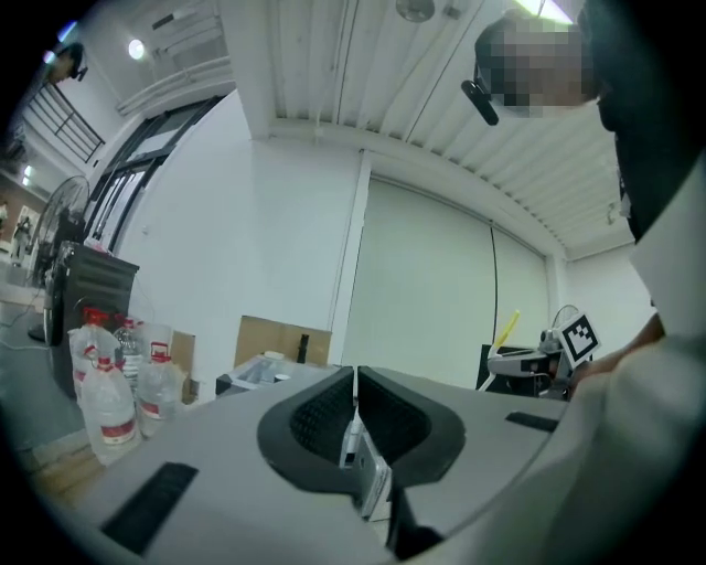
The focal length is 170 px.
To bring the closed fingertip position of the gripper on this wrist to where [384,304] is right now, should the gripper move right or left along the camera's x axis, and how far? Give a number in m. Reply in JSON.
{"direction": "right", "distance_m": 0.263}

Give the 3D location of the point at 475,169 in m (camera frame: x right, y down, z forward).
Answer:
(1.492, -1.369, 1.499)

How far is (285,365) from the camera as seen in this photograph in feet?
2.721

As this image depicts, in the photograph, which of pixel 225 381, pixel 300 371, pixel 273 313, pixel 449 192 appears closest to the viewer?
pixel 225 381

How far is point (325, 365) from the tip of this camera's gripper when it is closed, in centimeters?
98.1

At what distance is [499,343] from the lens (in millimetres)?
227

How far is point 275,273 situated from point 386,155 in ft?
5.091

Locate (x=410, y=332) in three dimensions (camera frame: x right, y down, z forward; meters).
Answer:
(0.511, 0.432, 1.368)

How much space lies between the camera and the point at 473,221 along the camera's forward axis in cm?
178.9

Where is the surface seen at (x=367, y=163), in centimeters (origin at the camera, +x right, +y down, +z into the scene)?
(15.2, -113.7, 138.9)

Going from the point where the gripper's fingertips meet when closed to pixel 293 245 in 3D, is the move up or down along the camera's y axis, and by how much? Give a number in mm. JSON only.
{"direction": "up", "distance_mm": 324}

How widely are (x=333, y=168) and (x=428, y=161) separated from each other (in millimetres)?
1012

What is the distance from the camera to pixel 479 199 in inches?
64.19

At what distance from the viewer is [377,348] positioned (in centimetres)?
129.3

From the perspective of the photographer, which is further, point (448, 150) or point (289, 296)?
point (448, 150)

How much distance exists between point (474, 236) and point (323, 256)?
6.026 feet

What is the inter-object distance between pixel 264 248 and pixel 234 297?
0.399 meters

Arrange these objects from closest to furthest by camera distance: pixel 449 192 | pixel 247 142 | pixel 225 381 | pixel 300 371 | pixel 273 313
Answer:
pixel 225 381 < pixel 300 371 < pixel 273 313 < pixel 247 142 < pixel 449 192

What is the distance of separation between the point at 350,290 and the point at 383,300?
38.2 cm

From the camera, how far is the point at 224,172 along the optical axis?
1139mm

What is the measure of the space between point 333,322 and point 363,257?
0.626 m

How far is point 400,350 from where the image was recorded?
1325mm

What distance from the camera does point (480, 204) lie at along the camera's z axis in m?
1.693

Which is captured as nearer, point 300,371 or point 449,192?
point 300,371

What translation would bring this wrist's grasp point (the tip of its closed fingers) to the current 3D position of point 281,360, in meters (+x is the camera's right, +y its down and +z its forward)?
(-0.406, 0.388, 0.749)

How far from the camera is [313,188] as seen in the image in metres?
1.268
